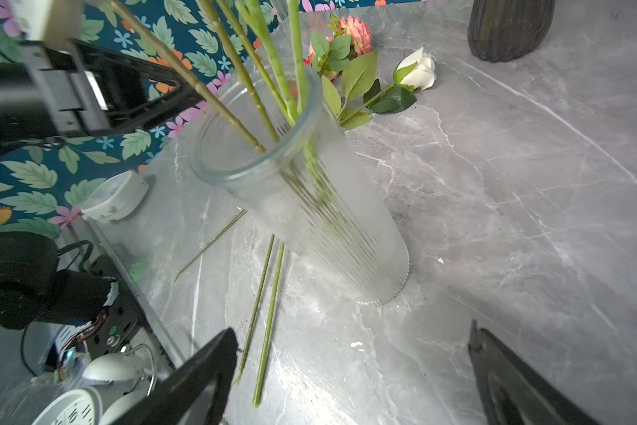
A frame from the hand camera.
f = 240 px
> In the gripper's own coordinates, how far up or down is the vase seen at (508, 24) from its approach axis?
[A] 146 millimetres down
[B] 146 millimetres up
B
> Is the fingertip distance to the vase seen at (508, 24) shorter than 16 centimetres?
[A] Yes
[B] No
B
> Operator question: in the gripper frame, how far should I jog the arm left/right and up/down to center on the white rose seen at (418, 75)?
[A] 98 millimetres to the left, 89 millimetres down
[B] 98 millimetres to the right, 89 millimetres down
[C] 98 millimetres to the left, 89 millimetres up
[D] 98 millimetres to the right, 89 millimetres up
D
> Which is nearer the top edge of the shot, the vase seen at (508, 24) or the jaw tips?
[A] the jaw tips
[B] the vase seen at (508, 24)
B
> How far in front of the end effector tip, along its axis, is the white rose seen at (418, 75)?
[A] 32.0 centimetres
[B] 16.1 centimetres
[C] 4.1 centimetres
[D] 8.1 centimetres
A
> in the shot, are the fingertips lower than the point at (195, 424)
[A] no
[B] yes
A
